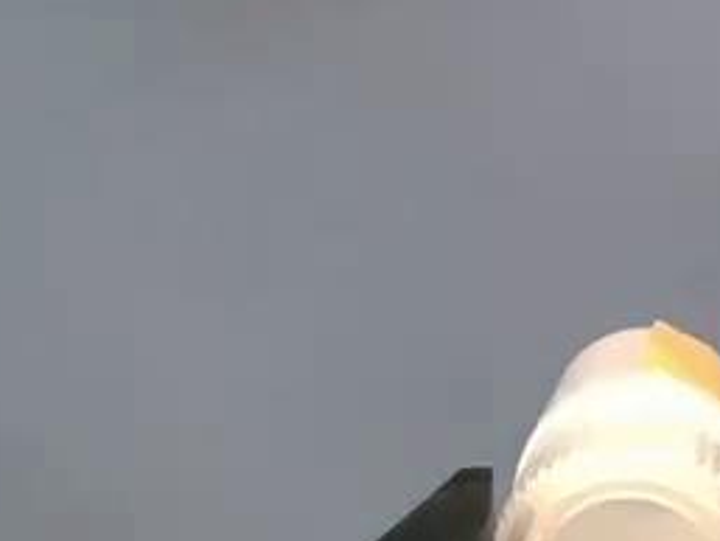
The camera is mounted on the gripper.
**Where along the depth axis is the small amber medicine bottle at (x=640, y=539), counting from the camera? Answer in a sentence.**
The image puts the small amber medicine bottle at (x=640, y=539) at a depth of 3.3 inches.

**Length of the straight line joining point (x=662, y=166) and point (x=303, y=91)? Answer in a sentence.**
The estimated distance from point (x=303, y=91) to point (x=662, y=166) is 3.0 inches.

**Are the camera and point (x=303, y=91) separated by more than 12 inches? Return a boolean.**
False

